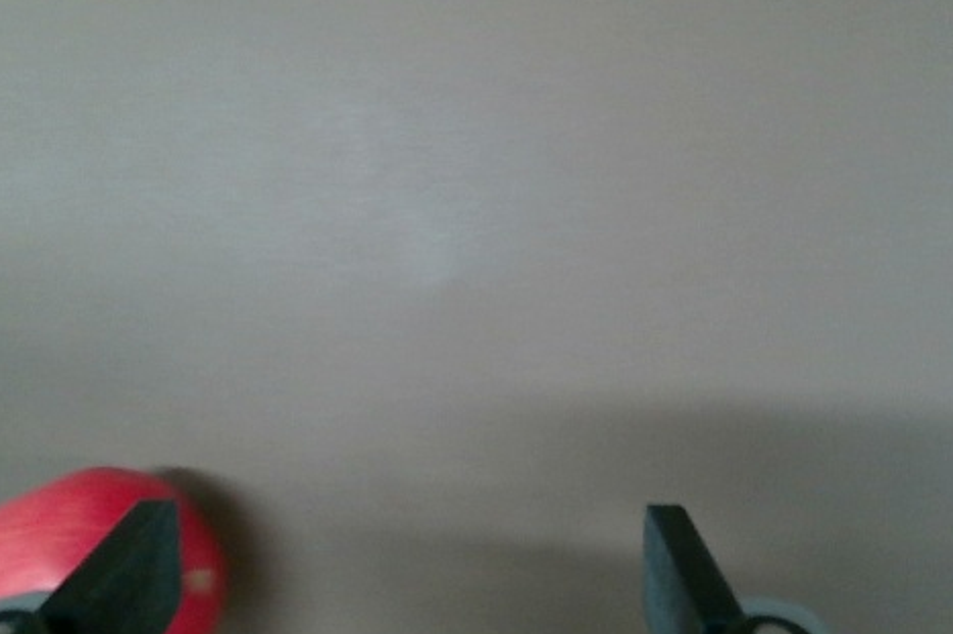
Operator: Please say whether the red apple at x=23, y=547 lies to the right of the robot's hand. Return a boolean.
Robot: False
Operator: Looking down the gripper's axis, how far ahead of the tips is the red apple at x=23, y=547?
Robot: 2.1in.
